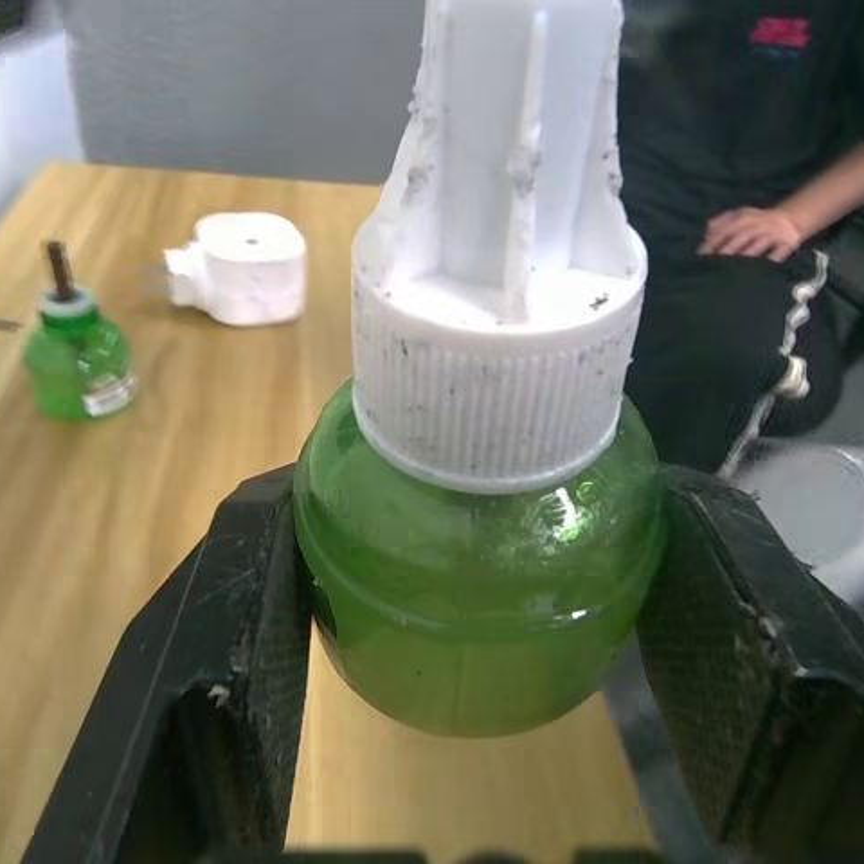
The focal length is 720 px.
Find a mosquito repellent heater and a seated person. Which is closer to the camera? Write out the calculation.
Mosquito repellent heater: pixel (243, 269), depth ≈ 38.3 cm
Seated person: pixel (769, 180), depth ≈ 89.4 cm
Comparison: 38.3 < 89.4
Closer to the camera: mosquito repellent heater
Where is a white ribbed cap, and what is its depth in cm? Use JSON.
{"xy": [497, 386], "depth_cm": 5.7}
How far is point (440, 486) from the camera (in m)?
0.064
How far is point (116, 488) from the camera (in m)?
0.304
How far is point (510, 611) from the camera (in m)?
0.066
